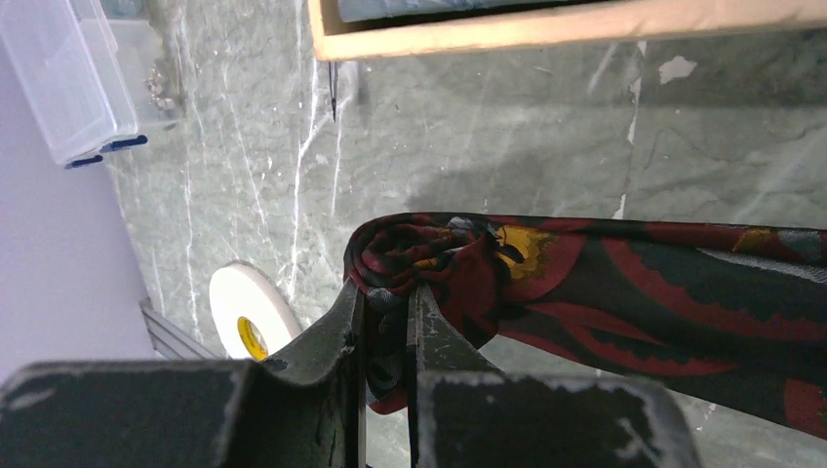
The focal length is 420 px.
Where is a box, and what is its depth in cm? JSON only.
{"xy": [624, 19], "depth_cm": 7.4}
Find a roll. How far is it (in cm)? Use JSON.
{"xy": [256, 326], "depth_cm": 31.4}
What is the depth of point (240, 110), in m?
0.25
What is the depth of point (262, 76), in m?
0.23
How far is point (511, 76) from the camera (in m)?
0.14
